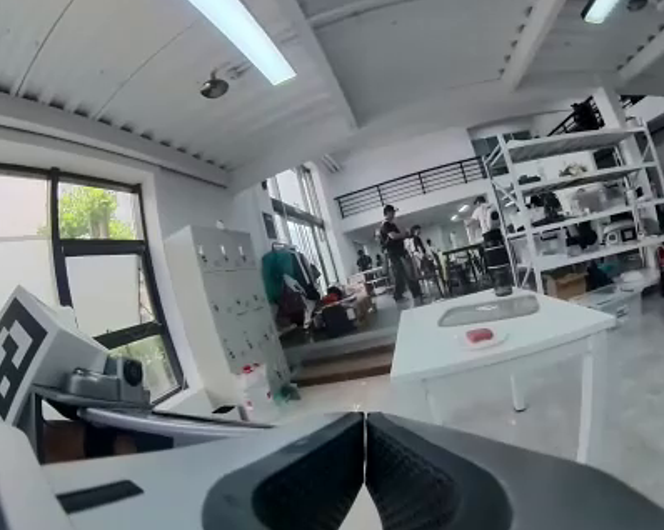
1. Find the distance between the spot at <472, 465> and the camera.
(1) 0.17 metres
(2) 0.05 metres
(3) 0.09 metres
(2)
2. What depth would a depth sensor at the camera report for the spot at <379, 352>?
(1) 1.67 metres
(2) 2.73 metres
(2)
3. What's the z-distance of the spot at <394, 119> from the camera?
(1) 1.38 metres
(2) 2.80 metres
(2)
4. Please tell me whether the spot at <221, 172> or the spot at <548, 437> is farther from the camera.
(1) the spot at <548, 437>
(2) the spot at <221, 172>
(2)
5. How far does the spot at <518, 309> sit from the spot at <394, 119>?
(1) 2.84 metres
(2) 4.87 metres
(1)
6. Which one's further back, the spot at <317, 229> or the spot at <518, 309>?
(1) the spot at <317, 229>
(2) the spot at <518, 309>
(1)
